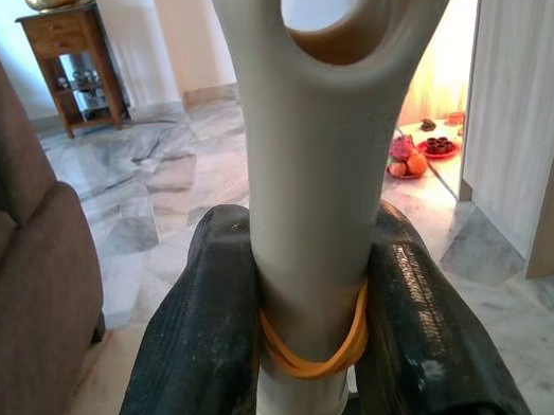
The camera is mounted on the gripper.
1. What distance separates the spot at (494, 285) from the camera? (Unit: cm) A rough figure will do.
Roughly 115 cm from the viewpoint.
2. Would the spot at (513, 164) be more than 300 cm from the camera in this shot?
No
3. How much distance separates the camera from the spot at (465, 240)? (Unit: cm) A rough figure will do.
It's roughly 131 cm from the lens.
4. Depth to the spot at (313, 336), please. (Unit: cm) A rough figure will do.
Looks like 7 cm.
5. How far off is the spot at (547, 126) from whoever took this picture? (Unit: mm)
That's 974 mm.
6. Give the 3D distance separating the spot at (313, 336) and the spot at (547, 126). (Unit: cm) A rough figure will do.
Roughly 110 cm.
